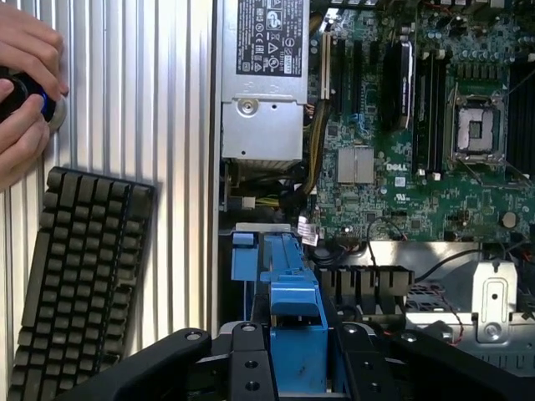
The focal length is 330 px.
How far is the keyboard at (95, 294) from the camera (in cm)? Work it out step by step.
Actual size ~ 12.3 cm
Opposite edges: (28, 282), (133, 302)
Size in pixels = sqrt((133 - 28)**2 + (302 - 282)**2) = 107 px
Depth = focal length * actual size / size in pixels = 330 * 12.3 / 107 = 37.9 cm
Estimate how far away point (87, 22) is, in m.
0.410
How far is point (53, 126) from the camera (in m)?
0.400
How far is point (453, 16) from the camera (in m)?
0.404
